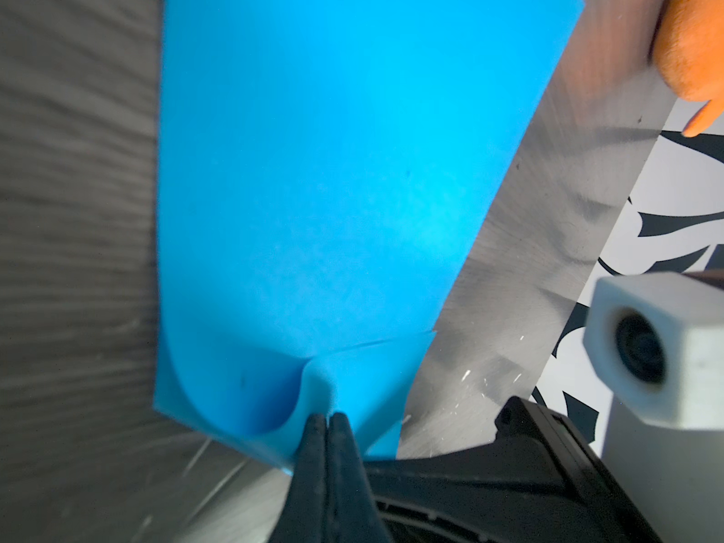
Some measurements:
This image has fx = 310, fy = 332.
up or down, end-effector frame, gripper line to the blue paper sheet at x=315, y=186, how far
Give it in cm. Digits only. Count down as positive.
-7.2
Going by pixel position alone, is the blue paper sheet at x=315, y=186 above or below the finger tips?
above
